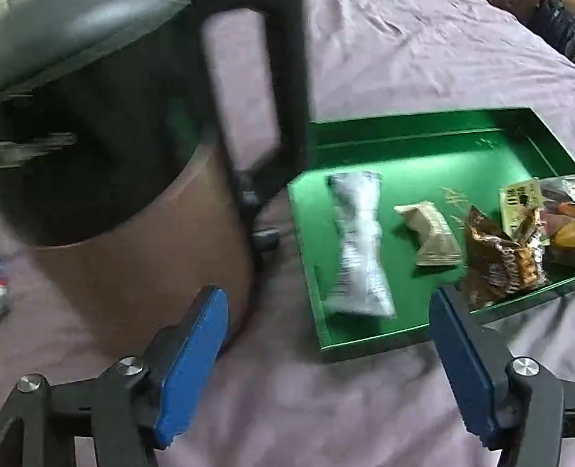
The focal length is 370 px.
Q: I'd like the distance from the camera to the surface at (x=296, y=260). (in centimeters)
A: Roughly 30.0 centimeters
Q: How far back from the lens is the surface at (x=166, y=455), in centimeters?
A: Roughly 21.0 centimeters
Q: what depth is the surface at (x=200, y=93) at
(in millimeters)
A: Roughly 152 millimeters
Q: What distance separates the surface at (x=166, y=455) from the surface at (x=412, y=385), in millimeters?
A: Roughly 173 millimeters
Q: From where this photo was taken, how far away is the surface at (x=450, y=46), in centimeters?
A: Roughly 49.4 centimeters
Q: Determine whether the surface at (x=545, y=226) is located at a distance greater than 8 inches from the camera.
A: Yep
